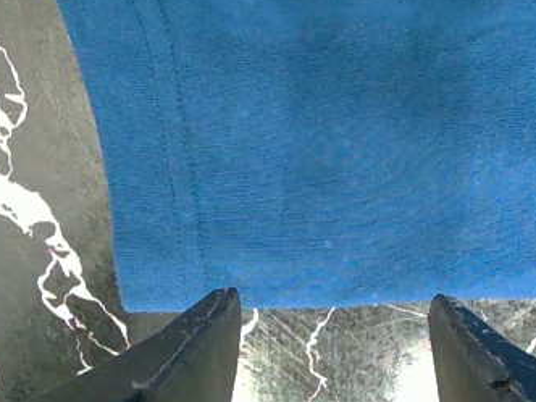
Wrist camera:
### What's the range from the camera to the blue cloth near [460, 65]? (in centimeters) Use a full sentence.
The estimated depth of the blue cloth near [460, 65] from the camera is 16.7 cm.

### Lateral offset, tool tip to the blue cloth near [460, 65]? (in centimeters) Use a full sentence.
For the fingers to line up with the blue cloth near [460, 65], the hand should shift 3.3 cm to the right.

